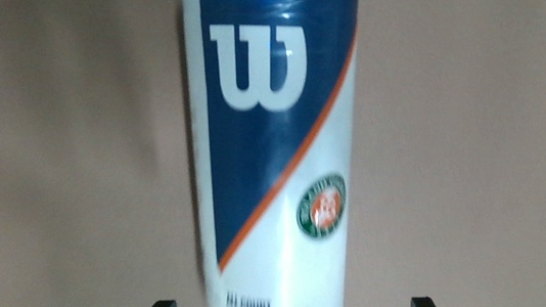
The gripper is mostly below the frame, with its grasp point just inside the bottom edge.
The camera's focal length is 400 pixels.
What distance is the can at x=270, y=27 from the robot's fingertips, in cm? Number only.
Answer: 11.2
